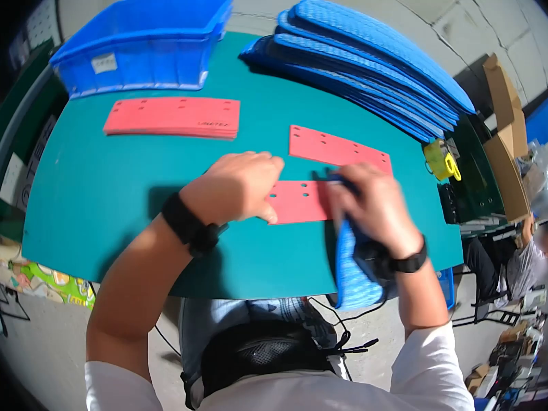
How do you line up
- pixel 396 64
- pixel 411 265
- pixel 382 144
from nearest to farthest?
pixel 411 265 < pixel 396 64 < pixel 382 144

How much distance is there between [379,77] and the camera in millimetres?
324

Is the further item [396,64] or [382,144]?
[382,144]

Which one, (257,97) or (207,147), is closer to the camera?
(207,147)

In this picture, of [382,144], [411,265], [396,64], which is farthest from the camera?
[382,144]

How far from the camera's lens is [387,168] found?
0.38 m

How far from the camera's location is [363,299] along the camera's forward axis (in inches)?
11.21

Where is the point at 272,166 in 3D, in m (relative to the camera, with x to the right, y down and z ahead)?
(-0.002, -0.043, 0.229)

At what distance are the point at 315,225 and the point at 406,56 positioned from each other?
0.36 metres

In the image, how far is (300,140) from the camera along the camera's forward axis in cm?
33.6

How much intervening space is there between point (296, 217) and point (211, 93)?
0.26 metres

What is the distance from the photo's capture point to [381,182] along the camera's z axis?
0.731 feet

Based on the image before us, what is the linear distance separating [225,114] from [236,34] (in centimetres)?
33.2

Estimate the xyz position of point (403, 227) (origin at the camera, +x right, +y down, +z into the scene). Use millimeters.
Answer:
(152, 25, 213)

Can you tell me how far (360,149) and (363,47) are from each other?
200 mm

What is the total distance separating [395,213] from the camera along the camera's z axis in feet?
0.71

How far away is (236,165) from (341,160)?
0.687ft

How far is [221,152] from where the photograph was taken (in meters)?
0.30

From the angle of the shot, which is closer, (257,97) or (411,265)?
(411,265)

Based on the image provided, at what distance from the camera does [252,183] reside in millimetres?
200

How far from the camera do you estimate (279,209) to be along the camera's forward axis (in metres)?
0.29

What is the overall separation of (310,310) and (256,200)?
361 mm

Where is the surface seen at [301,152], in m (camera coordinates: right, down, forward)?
(0.043, -0.085, 0.328)
